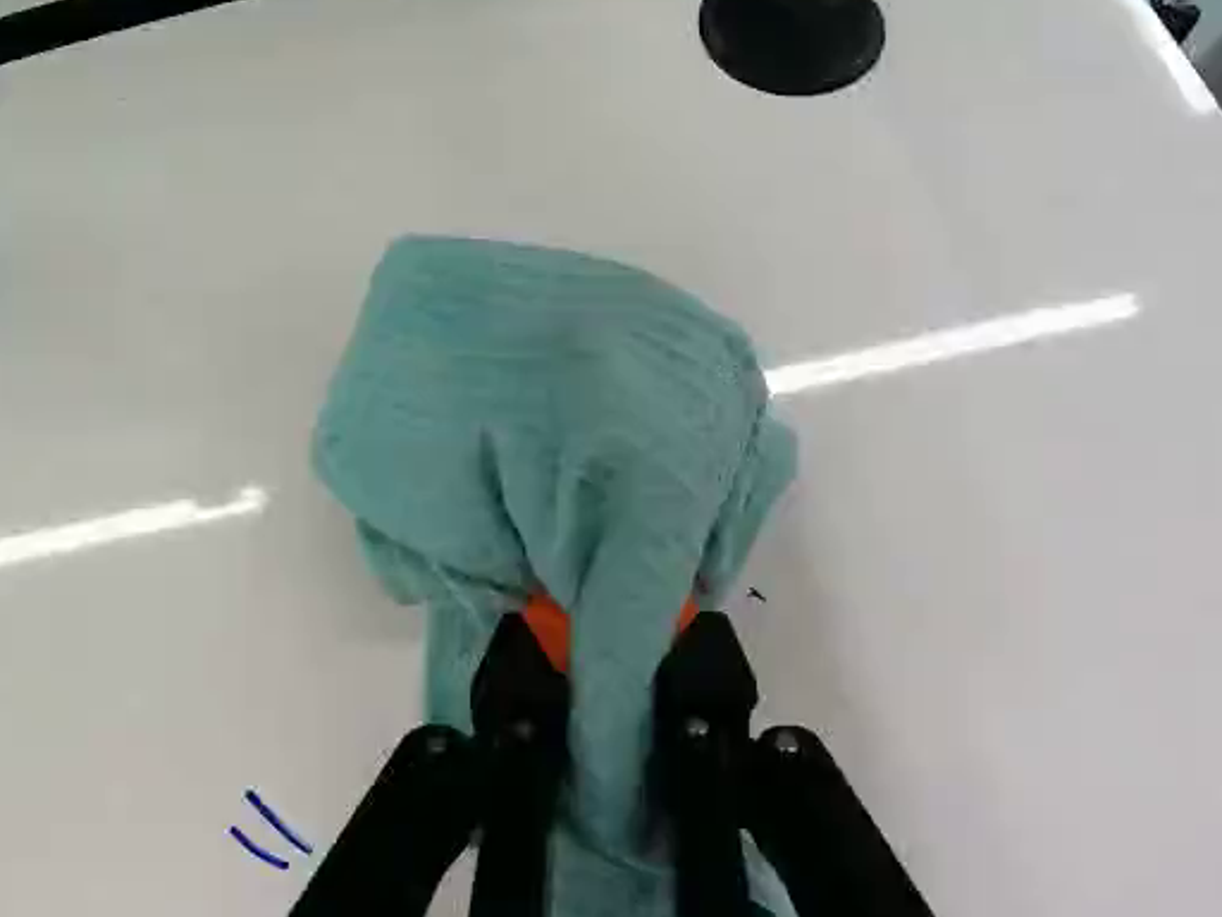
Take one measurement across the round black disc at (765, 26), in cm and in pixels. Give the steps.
True size ≈ 9.0 cm
Edge pixels: (700, 26), (884, 26)
Size in pixels = 884 - 700 = 184 px
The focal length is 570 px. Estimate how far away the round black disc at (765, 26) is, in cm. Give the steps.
Depth = focal length × true size / size in pixels = 570 × 9.0 / 184 = 27.9 cm
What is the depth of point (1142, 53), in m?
0.271
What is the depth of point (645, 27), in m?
0.279
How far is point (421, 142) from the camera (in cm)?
26.3
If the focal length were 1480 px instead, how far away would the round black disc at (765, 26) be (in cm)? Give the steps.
Depth = focal length × true size / size in pixels = 1480 × 9.0 / 184 = 72.4 cm
